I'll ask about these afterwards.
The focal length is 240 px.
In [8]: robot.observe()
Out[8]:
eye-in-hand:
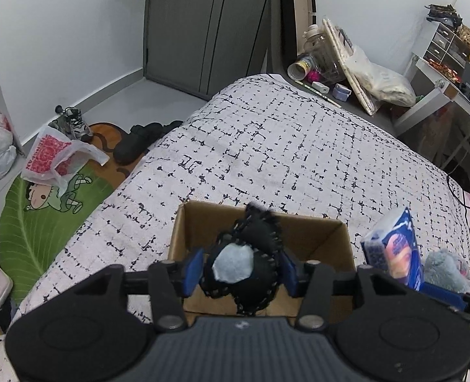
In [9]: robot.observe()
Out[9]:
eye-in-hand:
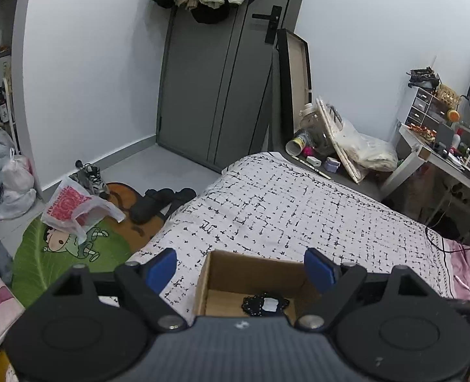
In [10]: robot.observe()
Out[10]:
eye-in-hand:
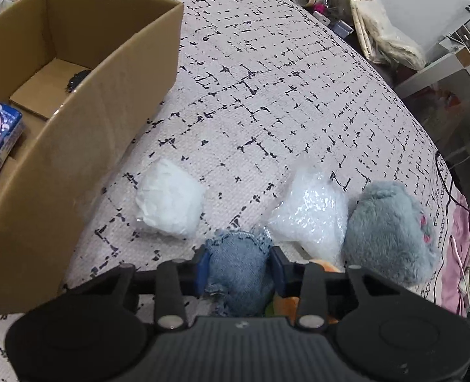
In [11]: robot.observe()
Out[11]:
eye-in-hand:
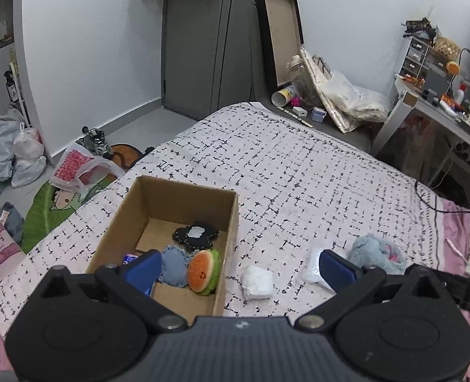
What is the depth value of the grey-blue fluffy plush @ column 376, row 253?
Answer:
29.5 cm
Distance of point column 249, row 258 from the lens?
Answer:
35.7 cm
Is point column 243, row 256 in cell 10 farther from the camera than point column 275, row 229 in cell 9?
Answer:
No
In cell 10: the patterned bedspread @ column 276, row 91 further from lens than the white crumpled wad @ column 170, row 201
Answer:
Yes
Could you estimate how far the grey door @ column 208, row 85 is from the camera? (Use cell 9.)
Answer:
127.9 cm
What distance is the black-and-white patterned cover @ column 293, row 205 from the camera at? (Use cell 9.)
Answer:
56.0 cm
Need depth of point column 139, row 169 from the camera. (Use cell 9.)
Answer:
136.2 cm
